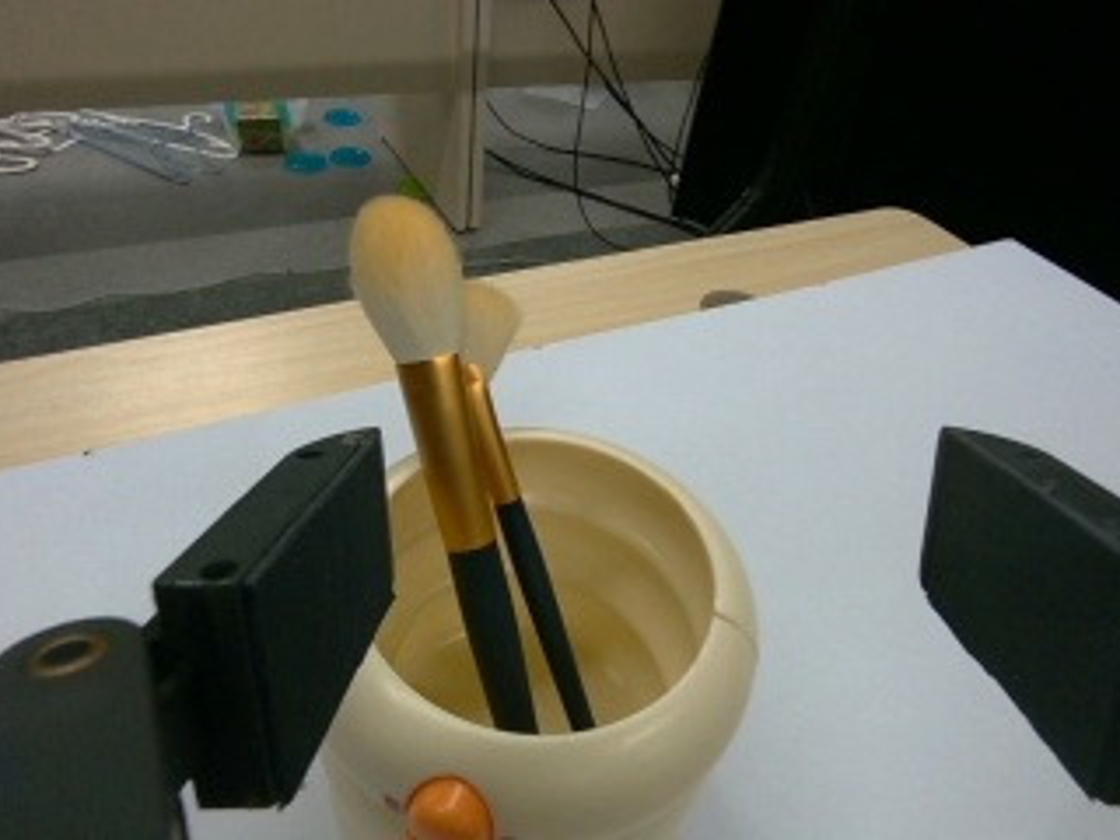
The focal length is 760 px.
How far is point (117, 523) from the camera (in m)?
0.275
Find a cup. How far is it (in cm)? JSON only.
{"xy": [715, 586], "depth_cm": 16.7}
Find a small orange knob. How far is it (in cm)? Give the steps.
Location: (449, 806)
Endpoints: (407, 808), (488, 808)
Apparent span = 488 − 407 = 81 px
Physical span ≈ 1.5 cm
Distance from the camera = focal length × physical span ÷ apparent span = 760 × 1.5 ÷ 81 = 14.1 cm
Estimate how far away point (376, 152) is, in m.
2.017
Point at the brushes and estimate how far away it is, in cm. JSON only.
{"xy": [453, 421], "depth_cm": 16.9}
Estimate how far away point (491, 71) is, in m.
1.572
